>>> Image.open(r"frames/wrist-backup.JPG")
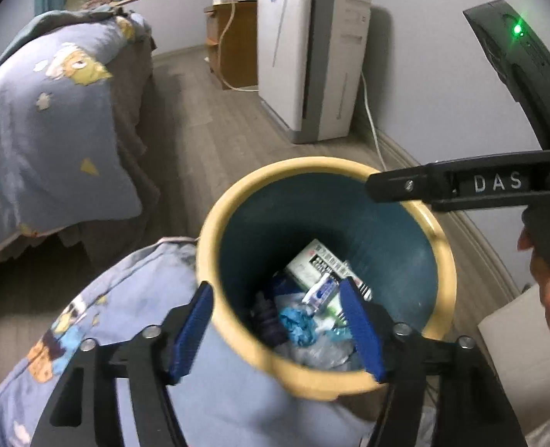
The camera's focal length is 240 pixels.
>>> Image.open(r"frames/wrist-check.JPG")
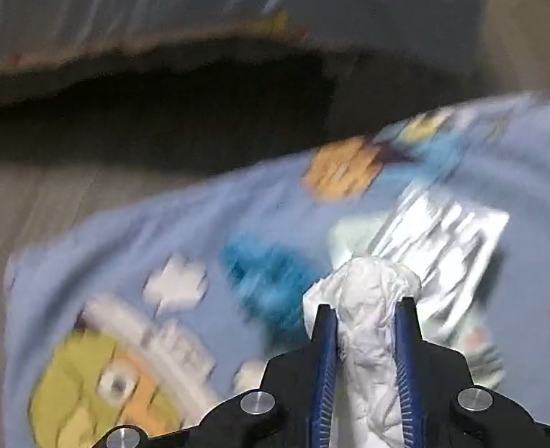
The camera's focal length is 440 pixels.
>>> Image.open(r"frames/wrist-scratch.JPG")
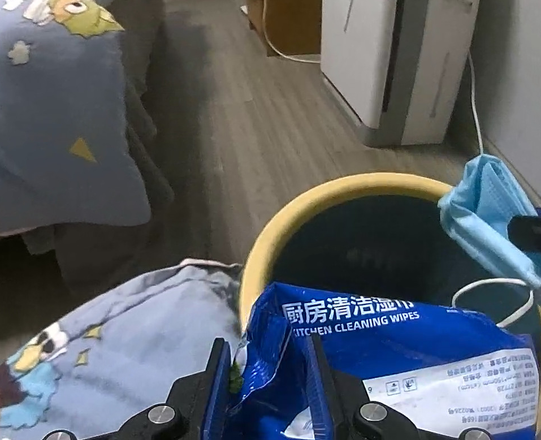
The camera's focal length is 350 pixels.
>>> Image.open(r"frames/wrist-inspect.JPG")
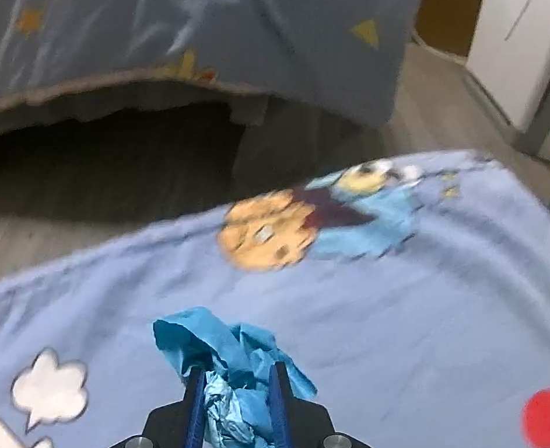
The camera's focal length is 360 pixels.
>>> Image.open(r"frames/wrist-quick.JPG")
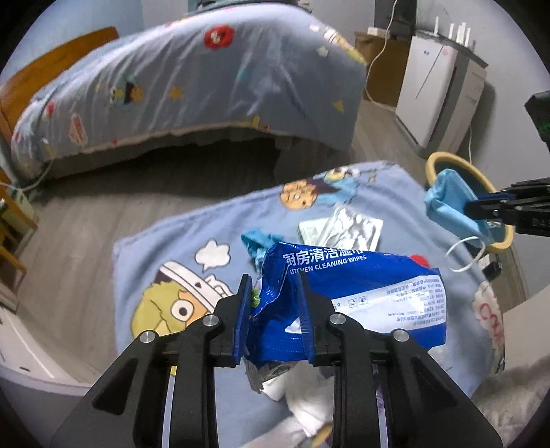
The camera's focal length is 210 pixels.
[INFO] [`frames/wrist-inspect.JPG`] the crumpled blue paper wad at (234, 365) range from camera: 10.9 centimeters.
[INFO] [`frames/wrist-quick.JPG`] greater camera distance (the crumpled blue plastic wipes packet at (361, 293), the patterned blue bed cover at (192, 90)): The patterned blue bed cover.
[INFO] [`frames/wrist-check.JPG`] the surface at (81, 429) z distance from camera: 24.8 centimeters.
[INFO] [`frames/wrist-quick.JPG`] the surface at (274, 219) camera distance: 28.9 centimeters.
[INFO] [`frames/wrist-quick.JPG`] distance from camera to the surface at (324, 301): 9.2 centimeters.
